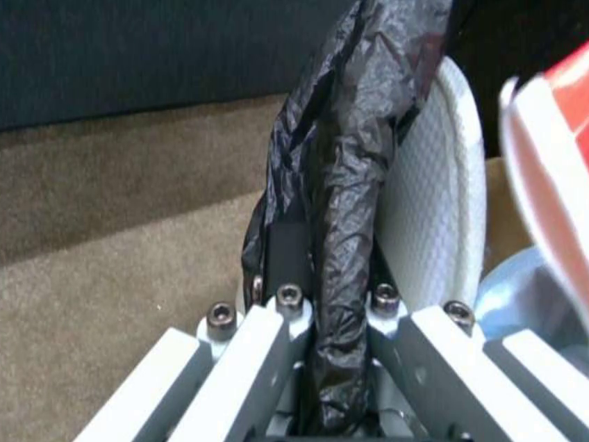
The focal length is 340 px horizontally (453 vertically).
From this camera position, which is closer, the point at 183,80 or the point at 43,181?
the point at 183,80

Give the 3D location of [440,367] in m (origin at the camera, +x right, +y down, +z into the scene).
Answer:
(0.032, 0.024, 0.075)

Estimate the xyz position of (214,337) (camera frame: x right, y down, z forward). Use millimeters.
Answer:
(-22, 24, 93)

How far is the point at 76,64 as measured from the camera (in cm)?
23.2

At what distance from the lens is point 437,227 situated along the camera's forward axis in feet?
0.391

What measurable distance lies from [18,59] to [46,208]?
0.839 ft

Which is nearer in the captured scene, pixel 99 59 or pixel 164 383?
pixel 164 383

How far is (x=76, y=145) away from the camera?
1.514 feet

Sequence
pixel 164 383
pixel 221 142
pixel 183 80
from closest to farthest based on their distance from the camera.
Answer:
pixel 164 383 < pixel 183 80 < pixel 221 142

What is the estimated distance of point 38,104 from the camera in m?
0.237

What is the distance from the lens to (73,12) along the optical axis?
210 millimetres

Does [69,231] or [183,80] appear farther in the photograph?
[69,231]

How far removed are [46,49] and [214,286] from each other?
11.73 inches

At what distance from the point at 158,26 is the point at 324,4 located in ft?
0.494

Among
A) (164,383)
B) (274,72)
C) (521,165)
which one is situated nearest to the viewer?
(164,383)

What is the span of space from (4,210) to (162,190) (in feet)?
0.608

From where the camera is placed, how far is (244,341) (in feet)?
0.265

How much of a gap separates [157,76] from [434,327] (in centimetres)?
26.2

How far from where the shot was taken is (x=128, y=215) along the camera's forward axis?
17.90 inches

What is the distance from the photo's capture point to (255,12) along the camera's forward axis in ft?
0.916

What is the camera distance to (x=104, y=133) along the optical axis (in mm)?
484

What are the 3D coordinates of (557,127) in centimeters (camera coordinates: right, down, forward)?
(6.9, -1.8, 9.0)

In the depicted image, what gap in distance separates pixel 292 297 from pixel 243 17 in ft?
0.766
